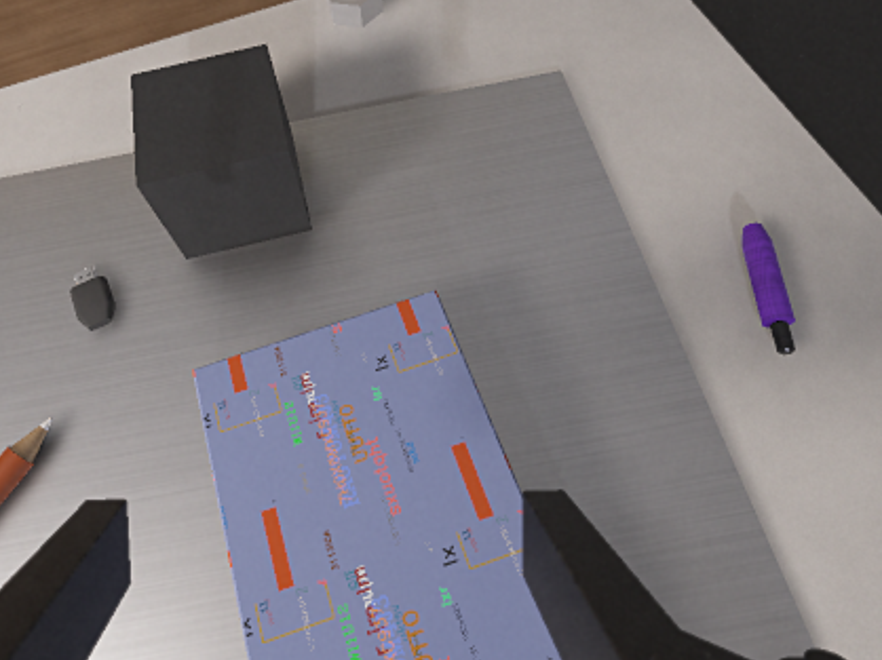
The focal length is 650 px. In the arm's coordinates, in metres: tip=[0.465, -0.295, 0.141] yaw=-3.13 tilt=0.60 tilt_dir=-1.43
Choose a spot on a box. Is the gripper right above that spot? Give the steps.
Box: at (380, 547)
Where the gripper would land if lowered vertically: (359, 563)
Error right in the image ≈ 0.006 m
Error up in the image ≈ 0.004 m
Image right, in the arm's axes = (cos(yaw), sin(yaw)) = (cos(-3.13), sin(-3.13)) = (-1.000, -0.012)
Image up, in the arm's axes = (-sin(yaw), cos(yaw)) = (0.012, -1.000)
Move = error right * image right + error up * image up = 0.006 * (-1.000, -0.012) + 0.004 * (0.012, -1.000) = (-0.006, -0.004) m
Goal = tip + move = (0.465, -0.295) + (-0.006, -0.004) = (0.459, -0.299) m
Distance to move = sqrt((-0.006)^2 + (-0.004)^2) = 0.007 m
Lined up (within 0.02 m)? 0.007 < 0.02, so yes
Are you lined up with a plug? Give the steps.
Plug: at (91, 300)
Where the gripper would land if lowered vertically: (359, 563)
Error right in the image ≈ -0.104 m
Error up in the image ≈ 0.096 m
Image right, in the arm's axes = (cos(yaw), sin(yaw)) = (cos(-3.13), sin(-3.13)) = (-1.000, -0.012)
Image up, in the arm's axes = (-sin(yaw), cos(yaw)) = (0.012, -1.000)
Move = error right * image right + error up * image up = -0.104 * (-1.000, -0.012) + 0.096 * (0.012, -1.000) = (0.105, -0.095) m
Goal = tip + move = (0.465, -0.295) + (0.105, -0.095) = (0.570, -0.390) m
Distance to move = sqrt(0.105^2 + (-0.095)^2) = 0.142 m
Lined up (within 0.02 m)? 0.142 >= 0.02, so no
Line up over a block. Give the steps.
Block: at (218, 152)
Where the gripper would land if lowered vertically: (359, 563)
Error right in the image ≈ -0.043 m
Error up in the image ≈ 0.127 m
Image right, in the arm's axes = (cos(yaw), sin(yaw)) = (cos(-3.13), sin(-3.13)) = (-1.000, -0.012)
Image up, in the arm's axes = (-sin(yaw), cos(yaw)) = (0.012, -1.000)
Move = error right * image right + error up * image up = -0.043 * (-1.000, -0.012) + 0.127 * (0.012, -1.000) = (0.045, -0.126) m
Goal = tip + move = (0.465, -0.295) + (0.045, -0.126) = (0.510, -0.421) m
Distance to move = sqrt(0.045^2 + (-0.126)^2) = 0.134 m
Lined up already (within 0.02 m)? 0.134 >= 0.02, so no
